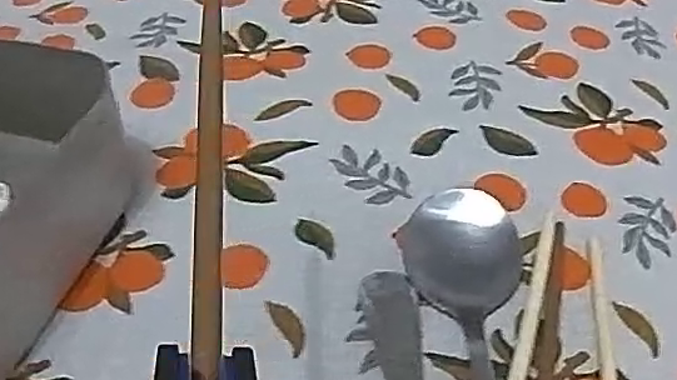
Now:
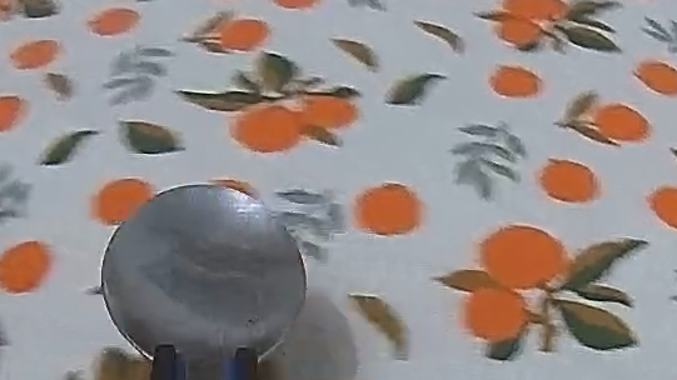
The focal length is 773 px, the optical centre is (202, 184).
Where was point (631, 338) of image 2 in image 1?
out of view
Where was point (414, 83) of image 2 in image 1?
out of view
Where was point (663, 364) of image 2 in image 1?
out of view
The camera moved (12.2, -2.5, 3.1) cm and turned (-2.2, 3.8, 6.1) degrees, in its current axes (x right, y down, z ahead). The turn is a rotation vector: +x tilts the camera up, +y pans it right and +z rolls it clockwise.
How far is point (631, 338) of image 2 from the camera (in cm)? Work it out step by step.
Match in image 1: out of view, so can't triangulate
Depth ≈ 19.1 cm
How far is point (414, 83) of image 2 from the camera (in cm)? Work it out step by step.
Match in image 1: out of view, so can't triangulate
Depth ≈ 27.9 cm
